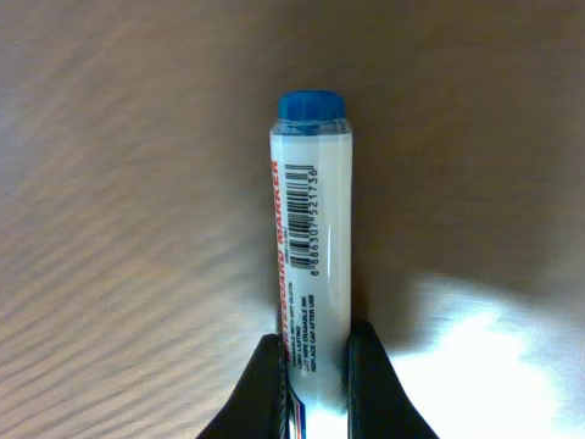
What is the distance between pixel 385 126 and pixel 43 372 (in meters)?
0.133

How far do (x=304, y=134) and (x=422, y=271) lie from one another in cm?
4.2

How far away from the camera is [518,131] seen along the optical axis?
0.242 ft

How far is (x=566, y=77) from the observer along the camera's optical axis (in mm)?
69

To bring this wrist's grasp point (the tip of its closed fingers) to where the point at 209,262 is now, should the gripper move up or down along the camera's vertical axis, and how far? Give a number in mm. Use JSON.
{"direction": "up", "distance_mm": 23}

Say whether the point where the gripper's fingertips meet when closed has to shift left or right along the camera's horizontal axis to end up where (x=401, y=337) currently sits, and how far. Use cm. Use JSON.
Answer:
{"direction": "right", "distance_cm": 2.1}

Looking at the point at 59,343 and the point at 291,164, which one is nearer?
the point at 291,164

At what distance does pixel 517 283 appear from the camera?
82mm

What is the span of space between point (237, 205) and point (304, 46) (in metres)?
0.038

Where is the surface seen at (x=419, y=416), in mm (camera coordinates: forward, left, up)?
(56, -18, -28)

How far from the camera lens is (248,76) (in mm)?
86

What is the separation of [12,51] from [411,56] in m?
0.097

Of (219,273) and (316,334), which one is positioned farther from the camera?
(219,273)

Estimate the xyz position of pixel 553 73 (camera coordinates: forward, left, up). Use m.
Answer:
(0.069, -0.048, 0.027)

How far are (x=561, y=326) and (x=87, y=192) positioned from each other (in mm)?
119

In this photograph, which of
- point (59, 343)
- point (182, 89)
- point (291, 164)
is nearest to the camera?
point (291, 164)

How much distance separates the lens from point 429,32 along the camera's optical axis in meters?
0.074

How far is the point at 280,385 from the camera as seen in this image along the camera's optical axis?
6.6 centimetres

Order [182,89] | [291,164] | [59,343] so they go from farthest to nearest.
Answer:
[59,343], [182,89], [291,164]

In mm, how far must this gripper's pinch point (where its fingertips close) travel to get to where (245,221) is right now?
38

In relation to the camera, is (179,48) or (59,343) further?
(59,343)

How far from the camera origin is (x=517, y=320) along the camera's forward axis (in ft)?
0.275

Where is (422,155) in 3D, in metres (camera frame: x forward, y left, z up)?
(0.080, -0.027, 0.013)

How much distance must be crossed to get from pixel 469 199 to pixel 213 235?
60mm

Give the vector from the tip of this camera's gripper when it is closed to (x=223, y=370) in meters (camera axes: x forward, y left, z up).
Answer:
(0.016, 0.024, -0.007)

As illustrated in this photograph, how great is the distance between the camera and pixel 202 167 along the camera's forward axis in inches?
3.74

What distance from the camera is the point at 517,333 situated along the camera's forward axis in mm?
85
